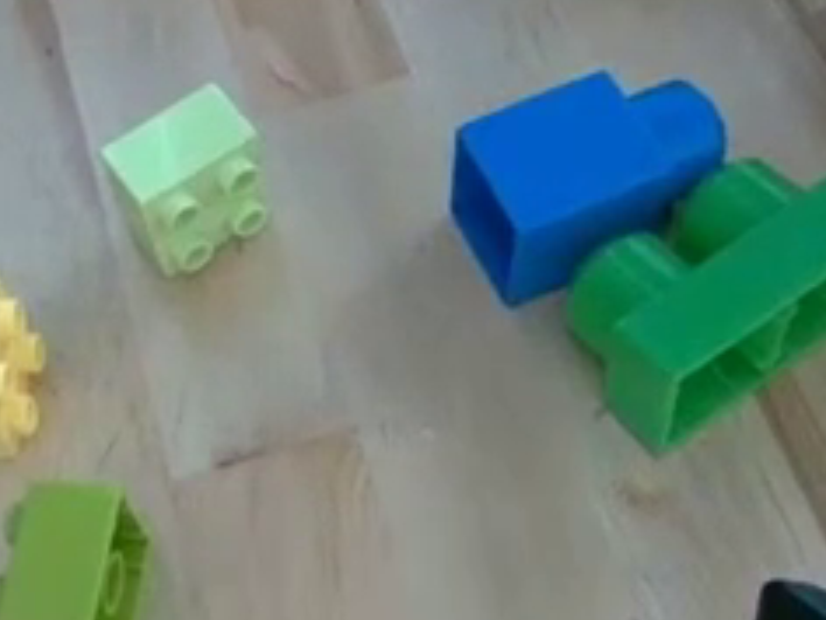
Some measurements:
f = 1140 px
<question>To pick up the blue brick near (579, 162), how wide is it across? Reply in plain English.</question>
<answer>Just about 3.5 cm.</answer>
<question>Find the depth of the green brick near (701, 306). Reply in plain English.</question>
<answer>About 23.1 cm from the camera.</answer>
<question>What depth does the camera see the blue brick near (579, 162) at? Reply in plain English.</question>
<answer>It's 24.9 cm away.</answer>
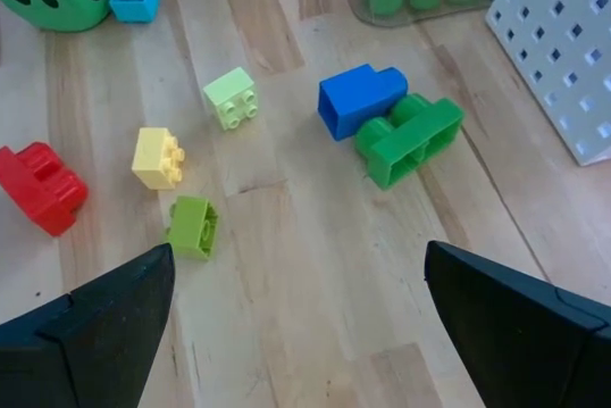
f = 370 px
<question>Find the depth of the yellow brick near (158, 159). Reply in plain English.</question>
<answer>About 23.8 cm from the camera.</answer>
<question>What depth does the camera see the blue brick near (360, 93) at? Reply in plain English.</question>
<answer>It's 24.6 cm away.</answer>
